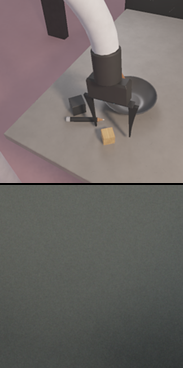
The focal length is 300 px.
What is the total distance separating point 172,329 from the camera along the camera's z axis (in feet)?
0.170

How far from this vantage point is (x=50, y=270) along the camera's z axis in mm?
57

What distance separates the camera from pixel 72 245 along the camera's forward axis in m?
0.058

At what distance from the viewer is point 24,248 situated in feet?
0.187
